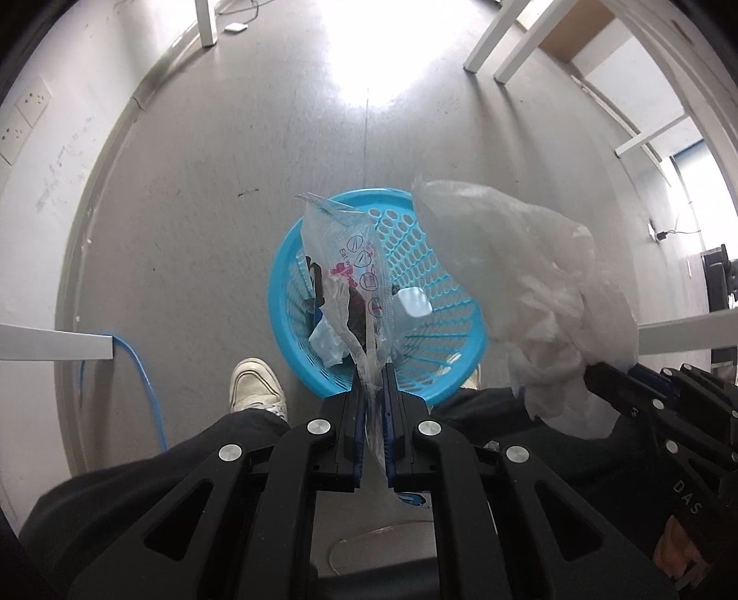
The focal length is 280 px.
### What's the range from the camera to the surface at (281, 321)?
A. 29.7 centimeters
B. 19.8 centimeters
A.

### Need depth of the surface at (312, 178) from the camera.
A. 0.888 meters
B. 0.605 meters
B.

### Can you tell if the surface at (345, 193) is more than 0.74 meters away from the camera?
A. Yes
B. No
B.

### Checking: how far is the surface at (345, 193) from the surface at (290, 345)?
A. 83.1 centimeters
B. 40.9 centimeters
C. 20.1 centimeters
C.

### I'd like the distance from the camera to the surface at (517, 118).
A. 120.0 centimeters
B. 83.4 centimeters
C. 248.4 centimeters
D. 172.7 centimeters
B.

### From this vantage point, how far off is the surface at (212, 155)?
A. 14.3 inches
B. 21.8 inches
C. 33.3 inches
B.

